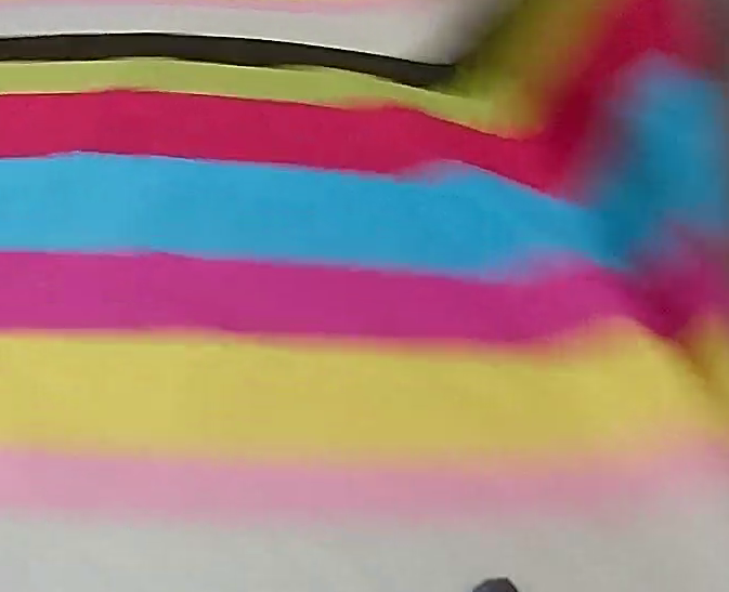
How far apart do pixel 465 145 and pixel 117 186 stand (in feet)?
0.594

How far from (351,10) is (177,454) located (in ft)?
1.247

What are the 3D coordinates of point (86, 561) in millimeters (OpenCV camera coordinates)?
(-72, 70, 155)

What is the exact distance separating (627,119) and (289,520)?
0.221 m

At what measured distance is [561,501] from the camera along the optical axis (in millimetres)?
207

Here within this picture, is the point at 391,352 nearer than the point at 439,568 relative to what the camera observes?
No

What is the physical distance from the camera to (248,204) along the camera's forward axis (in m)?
0.275

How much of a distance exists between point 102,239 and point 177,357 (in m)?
0.065

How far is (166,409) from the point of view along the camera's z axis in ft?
0.638

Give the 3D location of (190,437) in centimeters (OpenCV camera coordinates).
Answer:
(-5.1, 4.2, 19.0)

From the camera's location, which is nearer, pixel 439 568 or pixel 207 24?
pixel 439 568

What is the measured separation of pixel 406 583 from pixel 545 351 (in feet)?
0.364

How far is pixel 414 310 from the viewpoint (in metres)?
0.251

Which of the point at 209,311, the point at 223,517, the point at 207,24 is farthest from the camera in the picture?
the point at 207,24

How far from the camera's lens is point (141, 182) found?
27.1cm

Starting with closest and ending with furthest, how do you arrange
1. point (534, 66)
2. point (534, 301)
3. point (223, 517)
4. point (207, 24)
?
point (223, 517) → point (534, 301) → point (534, 66) → point (207, 24)

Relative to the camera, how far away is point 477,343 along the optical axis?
24.7cm

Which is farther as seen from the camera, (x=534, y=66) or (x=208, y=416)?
(x=534, y=66)

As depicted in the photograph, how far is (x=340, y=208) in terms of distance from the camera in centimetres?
28.6

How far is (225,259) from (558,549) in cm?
15.6

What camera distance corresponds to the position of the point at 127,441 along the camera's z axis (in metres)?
0.183

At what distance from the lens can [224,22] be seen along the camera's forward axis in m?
0.418

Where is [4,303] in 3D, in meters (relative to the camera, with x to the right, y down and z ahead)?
(-0.123, 0.000, 0.208)
